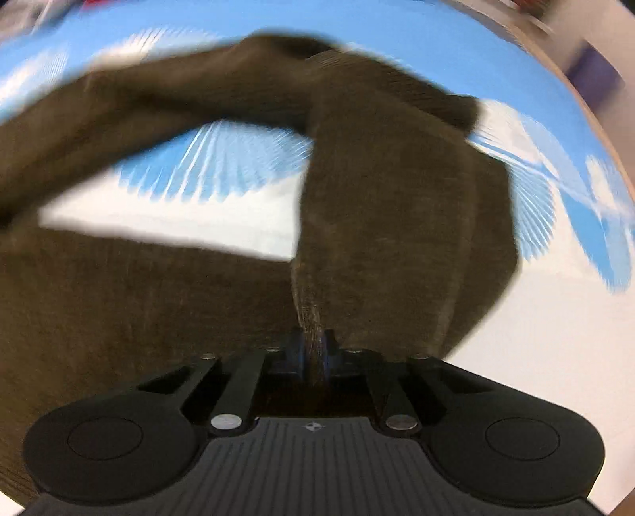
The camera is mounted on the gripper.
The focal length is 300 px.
Please report the distance between the lens and the spot at pixel (112, 105). [cm] Answer in a sentence.
Answer:
As far as I can tell, the spot at pixel (112, 105) is 21.4 cm from the camera.
In the actual world, the spot at pixel (216, 22) is how far from the folded pant leg at (397, 206), in cm? Answer in a sentence.
Answer:
A string stretched from the spot at pixel (216, 22) to the folded pant leg at (397, 206) would measure 43.2 cm.
Is it the folded pant leg at (397, 206) or the spot at pixel (216, 22) that's farther from the camera? Answer in a sentence.
Answer:
As for the folded pant leg at (397, 206) and the spot at pixel (216, 22), the farther away is the spot at pixel (216, 22).
How much distance separates the camera from the spot at pixel (207, 194), in cm? Answer in a sentence.
Answer:
The photo places the spot at pixel (207, 194) at a depth of 21.8 cm.
Order the spot at pixel (125, 168) and the spot at pixel (518, 96) by distance to the camera: which is closest? Answer in a sentence.
Answer:
Weighing the spot at pixel (125, 168) against the spot at pixel (518, 96) for camera distance, the nearer is the spot at pixel (125, 168).
